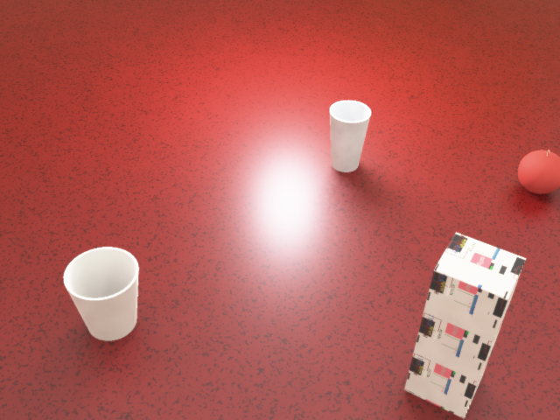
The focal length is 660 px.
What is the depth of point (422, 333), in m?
0.735
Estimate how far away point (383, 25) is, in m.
1.591
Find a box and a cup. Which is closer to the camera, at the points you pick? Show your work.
Box: pixel (461, 322), depth ~ 69.3 cm
Cup: pixel (347, 134), depth ~ 108.3 cm
Compare the depths: 69.3 < 108.3
Answer: box
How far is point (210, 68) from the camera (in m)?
1.413
